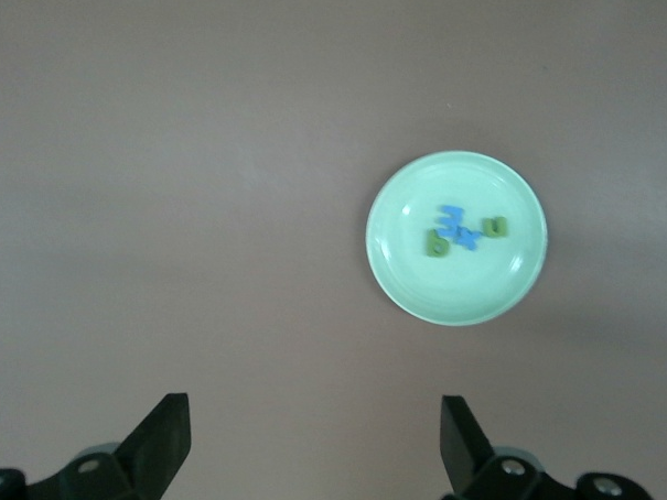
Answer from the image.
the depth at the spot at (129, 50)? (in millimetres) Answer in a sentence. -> The camera is separated from the spot at (129, 50) by 555 mm.
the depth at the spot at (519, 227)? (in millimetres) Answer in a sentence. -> The camera is separated from the spot at (519, 227) by 489 mm.
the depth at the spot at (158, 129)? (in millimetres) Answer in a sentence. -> The camera is separated from the spot at (158, 129) by 560 mm.
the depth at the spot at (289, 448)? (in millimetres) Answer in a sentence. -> The camera is separated from the spot at (289, 448) by 581 mm.
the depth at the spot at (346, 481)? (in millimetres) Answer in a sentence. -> The camera is separated from the spot at (346, 481) by 572 mm.
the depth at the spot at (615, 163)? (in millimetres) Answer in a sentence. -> The camera is separated from the spot at (615, 163) by 473 mm.
